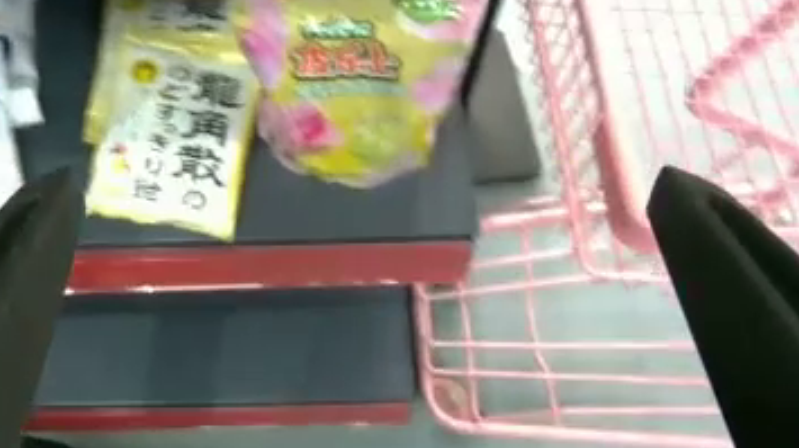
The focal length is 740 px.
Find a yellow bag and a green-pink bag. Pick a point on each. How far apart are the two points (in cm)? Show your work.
Yellow bag: pixel (172, 97), depth ≈ 65.4 cm
Green-pink bag: pixel (354, 50), depth ≈ 53.4 cm
Gap in the image plane ≈ 15.4 cm
Depth gap = 65.4 − 53.4 = 12.0 cm
Straight-line distance = √(gap in the image plane² + depth gap²) = √(15.4² + 12.0²) = 19.5 cm
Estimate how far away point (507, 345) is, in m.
1.062
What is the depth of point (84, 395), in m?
0.993
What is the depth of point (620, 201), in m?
0.409
